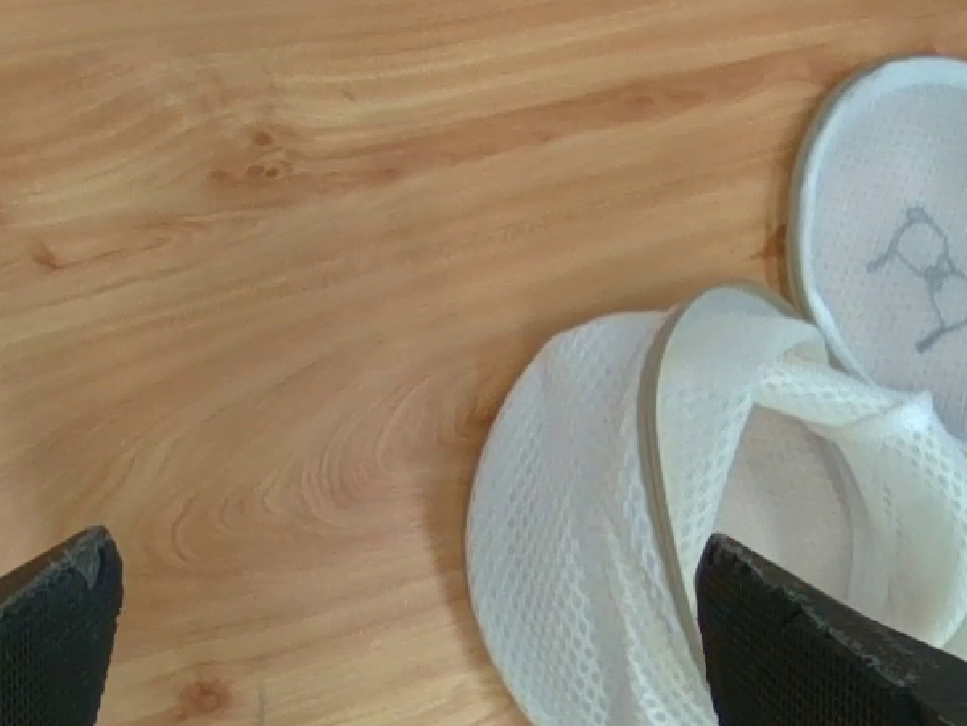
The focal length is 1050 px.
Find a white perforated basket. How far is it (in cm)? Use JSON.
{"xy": [686, 427], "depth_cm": 28.5}
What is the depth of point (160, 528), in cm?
31.8
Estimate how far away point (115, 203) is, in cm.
32.3
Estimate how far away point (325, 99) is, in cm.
34.5
